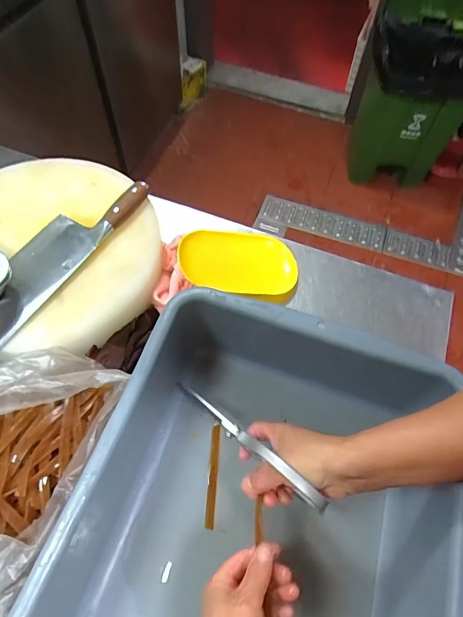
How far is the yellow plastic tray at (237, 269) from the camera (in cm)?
64.2
